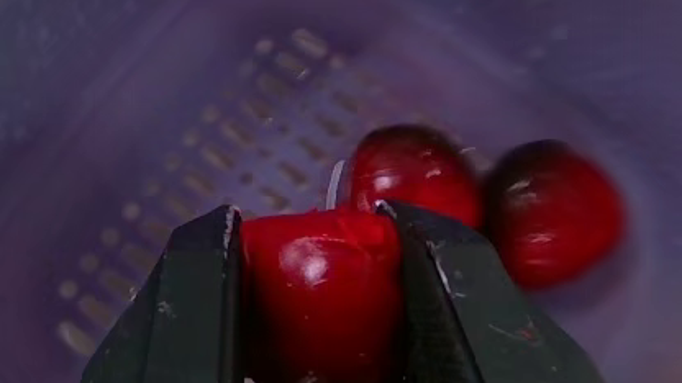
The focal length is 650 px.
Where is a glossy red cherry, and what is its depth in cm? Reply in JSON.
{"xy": [553, 203], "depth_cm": 13.8}
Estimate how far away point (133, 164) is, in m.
0.163
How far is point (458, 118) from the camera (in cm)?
16.3
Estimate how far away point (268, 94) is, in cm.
16.8
